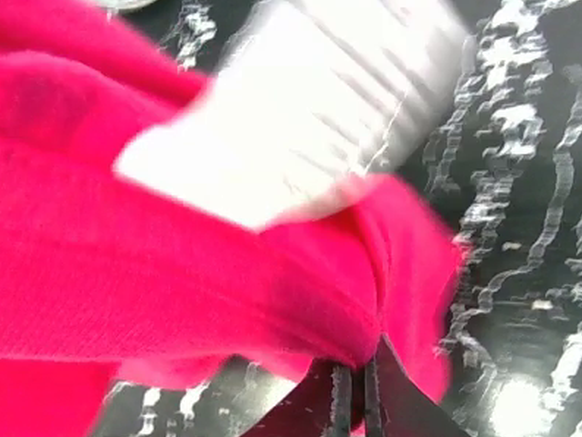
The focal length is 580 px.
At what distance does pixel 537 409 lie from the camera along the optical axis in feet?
1.242

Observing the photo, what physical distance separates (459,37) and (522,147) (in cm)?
10.5

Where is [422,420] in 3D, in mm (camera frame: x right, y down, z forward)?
(20, 31, 85)

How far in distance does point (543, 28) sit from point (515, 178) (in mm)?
121

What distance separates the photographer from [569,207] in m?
0.402

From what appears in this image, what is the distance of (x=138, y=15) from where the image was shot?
22.06 inches

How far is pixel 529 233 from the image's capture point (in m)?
0.407

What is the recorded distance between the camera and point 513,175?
420mm

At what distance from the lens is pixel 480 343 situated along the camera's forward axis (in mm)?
401

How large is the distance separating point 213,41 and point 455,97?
0.719ft

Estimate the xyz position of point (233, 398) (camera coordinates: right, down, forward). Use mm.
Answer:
(-45, 142, 453)

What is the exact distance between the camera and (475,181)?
1.406 ft

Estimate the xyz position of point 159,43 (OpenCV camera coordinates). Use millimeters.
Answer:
(-116, -155, 546)

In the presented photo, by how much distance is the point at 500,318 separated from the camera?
0.400 m

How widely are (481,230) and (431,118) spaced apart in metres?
0.099

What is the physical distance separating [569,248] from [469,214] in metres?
0.077

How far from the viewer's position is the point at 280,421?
90 millimetres
